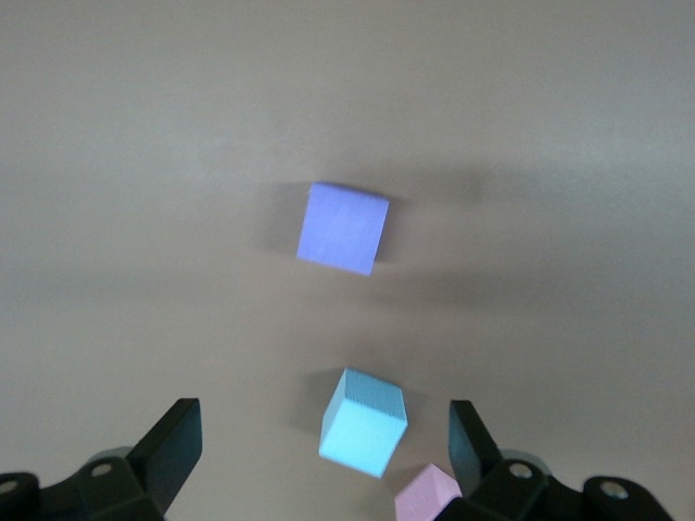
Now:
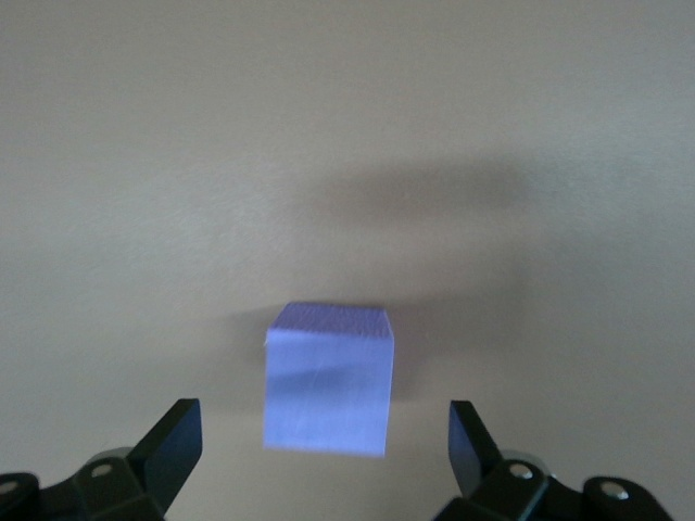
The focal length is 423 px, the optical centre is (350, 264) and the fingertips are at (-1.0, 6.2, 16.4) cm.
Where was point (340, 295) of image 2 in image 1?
[357, 181]
